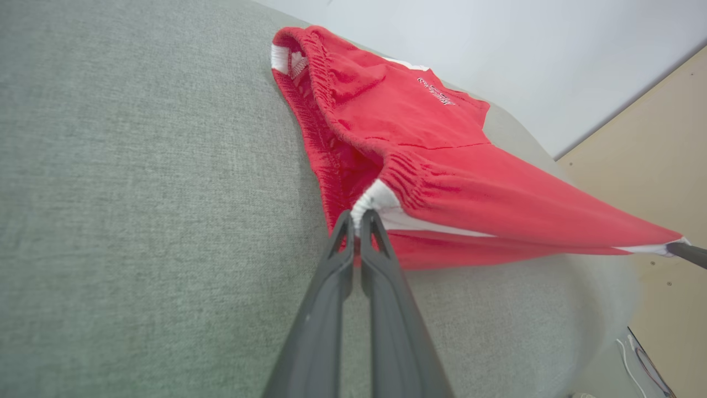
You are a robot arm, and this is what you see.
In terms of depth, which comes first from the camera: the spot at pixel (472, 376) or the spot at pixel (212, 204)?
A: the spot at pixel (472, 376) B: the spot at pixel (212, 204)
B

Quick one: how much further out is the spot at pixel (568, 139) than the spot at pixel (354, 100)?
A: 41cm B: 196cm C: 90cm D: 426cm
C

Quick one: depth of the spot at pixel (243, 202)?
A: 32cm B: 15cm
B

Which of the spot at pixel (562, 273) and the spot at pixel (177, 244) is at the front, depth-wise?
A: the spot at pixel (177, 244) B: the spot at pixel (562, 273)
A

